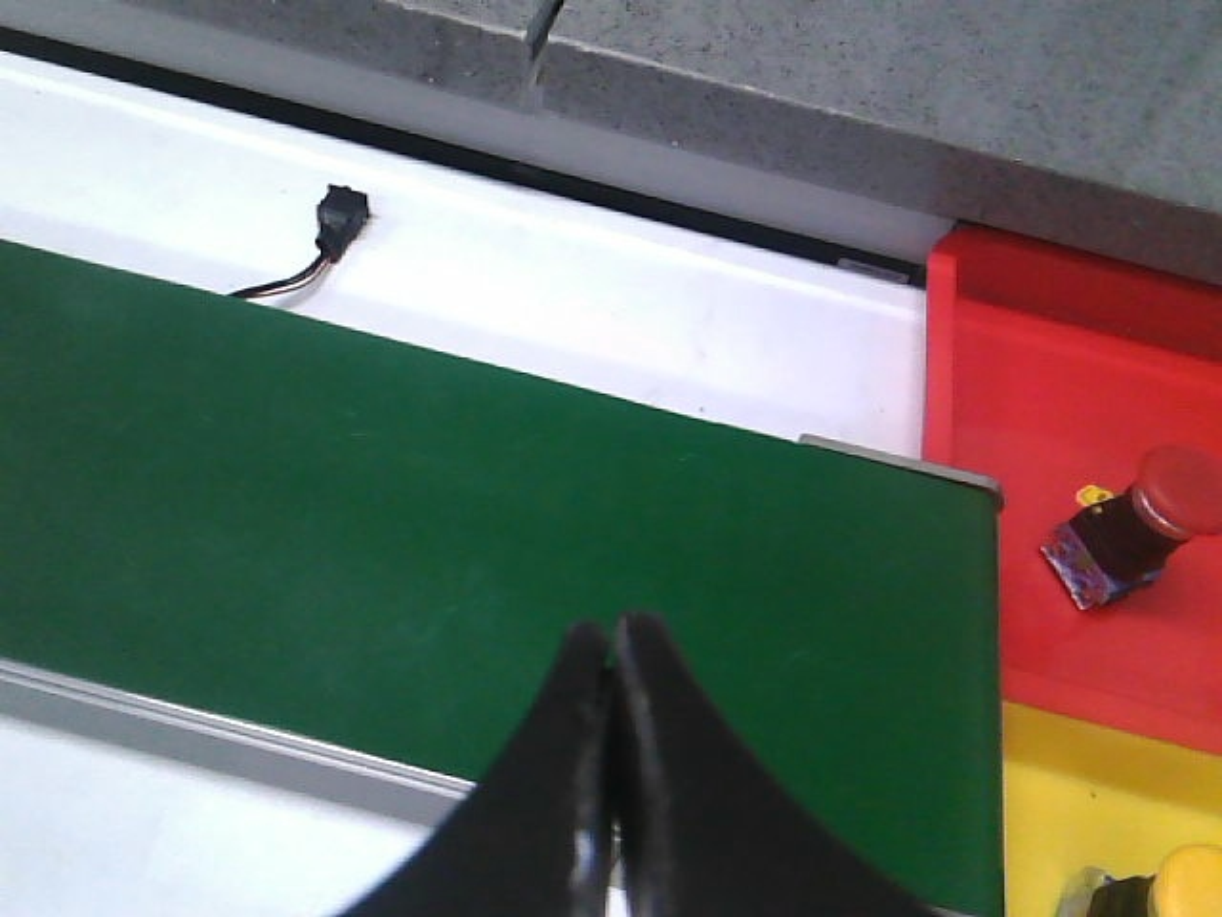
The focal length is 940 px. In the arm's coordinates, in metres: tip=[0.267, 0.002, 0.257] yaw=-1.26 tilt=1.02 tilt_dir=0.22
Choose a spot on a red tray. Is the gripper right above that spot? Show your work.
Red tray: at (1075, 362)
Spot straight below the gripper: below the image
Offset right in the image ≈ 0.268 m
Offset up in the image ≈ 0.278 m
Image right, in the arm's axes = (cos(yaw), sin(yaw)) = (cos(-1.26), sin(-1.26)) = (0.306, -0.952)
Image up, in the arm's axes = (-sin(yaw), cos(yaw)) = (0.952, 0.306)
Move = offset right × image right + offset up × image up = 0.268 × (0.306, -0.952) + 0.278 × (0.952, 0.306) = (0.347, -0.170) m
New position = tip + move = (0.267, 0.002) + (0.347, -0.170) = (0.614, -0.168) m
Distance to move = √(0.347² + (-0.170)²) = 0.386 m
Lined up (within 0.02 m)? 0.386 ≥ 0.02, so no
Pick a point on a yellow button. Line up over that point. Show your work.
Yellow button: at (1180, 887)
Spot straight below the gripper: below the image
Offset right in the image ≈ 0.182 m
Offset up in the image ≈ 0.015 m
Image right, in the arm's axes = (cos(yaw), sin(yaw)) = (cos(-1.26), sin(-1.26)) = (0.306, -0.952)
Image up, in the arm's axes = (-sin(yaw), cos(yaw)) = (0.952, 0.306)
Move = offset right × image right + offset up × image up = 0.182 × (0.306, -0.952) + 0.015 × (0.952, 0.306) = (0.070, -0.169) m
New position = tip + move = (0.267, 0.002) + (0.070, -0.169) = (0.337, -0.167) m
Distance to move = √(0.070² + (-0.169)²) = 0.183 m
Lined up to begin with (within 0.02 m)? 0.183 ≥ 0.02, so no
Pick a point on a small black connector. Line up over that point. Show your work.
Small black connector: at (346, 209)
Spot straight below the gripper: below the image
Offset right in the image ≈ -0.107 m
Offset up in the image ≈ 0.332 m
Image right, in the arm's axes = (cos(yaw), sin(yaw)) = (cos(-1.26), sin(-1.26)) = (0.306, -0.952)
Image up, in the arm's axes = (-sin(yaw), cos(yaw)) = (0.952, 0.306)
Move = offset right × image right + offset up × image up = -0.107 × (0.306, -0.952) + 0.332 × (0.952, 0.306) = (0.283, 0.203) m
New position = tip + move = (0.267, 0.002) + (0.283, 0.203) = (0.550, 0.205) m
Distance to move = √(0.283² + 0.203²) = 0.348 m
Lined up to begin with (within 0.02 m)? 0.348 ≥ 0.02, so no
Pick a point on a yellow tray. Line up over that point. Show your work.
Yellow tray: at (1100, 797)
Spot straight below the gripper: below the image
Offset right in the image ≈ 0.212 m
Offset up in the image ≈ 0.062 m
Image right, in the arm's axes = (cos(yaw), sin(yaw)) = (cos(-1.26), sin(-1.26)) = (0.306, -0.952)
Image up, in the arm's axes = (-sin(yaw), cos(yaw)) = (0.952, 0.306)
Move = offset right × image right + offset up × image up = 0.212 × (0.306, -0.952) + 0.062 × (0.952, 0.306) = (0.124, -0.183) m
New position = tip + move = (0.267, 0.002) + (0.124, -0.183) = (0.391, -0.181) m
Distance to move = √(0.124² + (-0.183)²) = 0.221 m
Lined up to begin with (within 0.02 m)? 0.221 ≥ 0.02, so no
